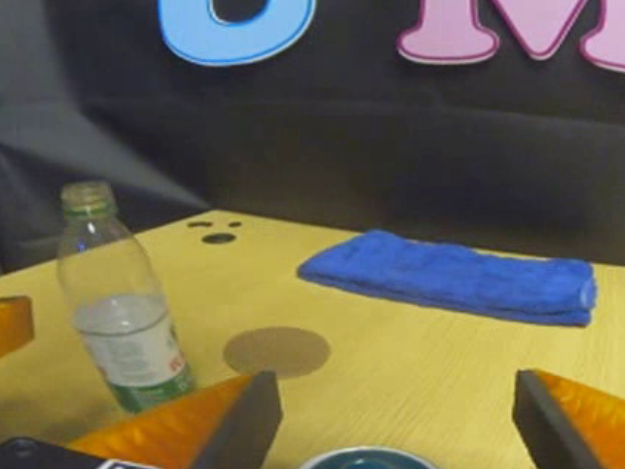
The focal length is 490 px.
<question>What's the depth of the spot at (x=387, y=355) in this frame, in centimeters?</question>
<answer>43.1 cm</answer>
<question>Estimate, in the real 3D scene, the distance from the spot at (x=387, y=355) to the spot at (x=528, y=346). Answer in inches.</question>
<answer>5.5 in</answer>
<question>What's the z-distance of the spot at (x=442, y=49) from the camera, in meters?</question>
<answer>0.545 m</answer>
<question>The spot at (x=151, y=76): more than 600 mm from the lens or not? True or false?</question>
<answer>True</answer>
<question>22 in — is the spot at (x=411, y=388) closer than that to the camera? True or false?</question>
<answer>True</answer>
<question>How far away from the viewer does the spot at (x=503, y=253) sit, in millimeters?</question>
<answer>636 mm</answer>
